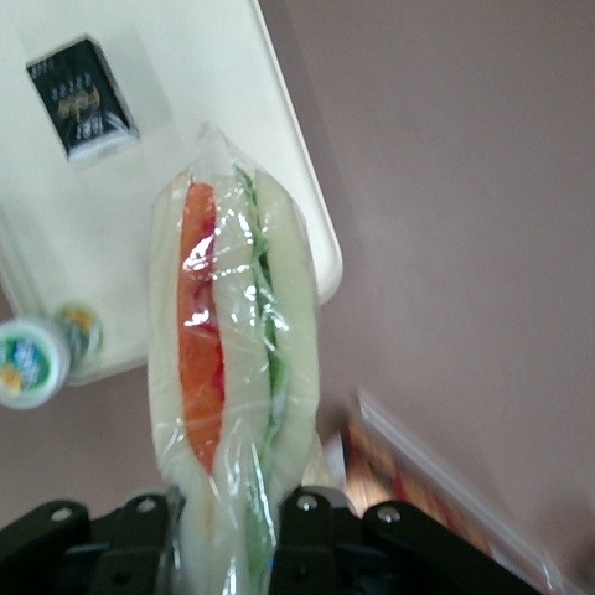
Looking at the small black box seen at (73,81), how wide is it? In centimetres, please. Return JSON. -> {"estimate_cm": 5.1}
Depth estimate for the small black box seen at (73,81), please. In centimetres, please. Return JSON. -> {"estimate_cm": 33.4}
